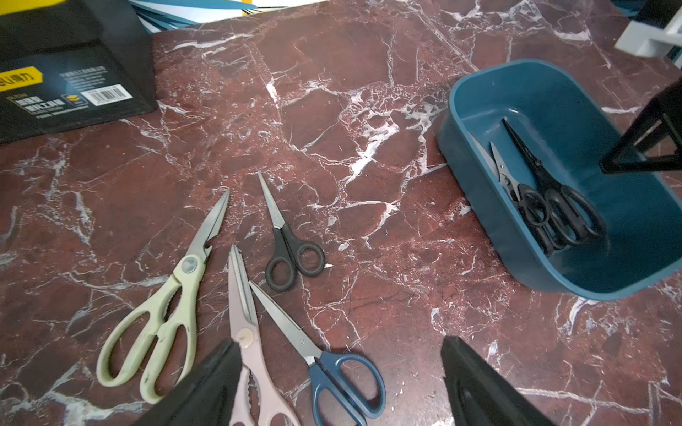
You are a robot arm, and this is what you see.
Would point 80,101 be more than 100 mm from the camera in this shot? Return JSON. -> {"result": true}
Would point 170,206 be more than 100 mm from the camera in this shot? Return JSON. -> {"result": true}
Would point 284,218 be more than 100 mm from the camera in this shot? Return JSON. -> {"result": true}
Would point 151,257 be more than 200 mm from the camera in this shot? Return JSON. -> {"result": true}
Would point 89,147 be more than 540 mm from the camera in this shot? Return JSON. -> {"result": false}
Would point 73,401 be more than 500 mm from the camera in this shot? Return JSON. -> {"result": false}
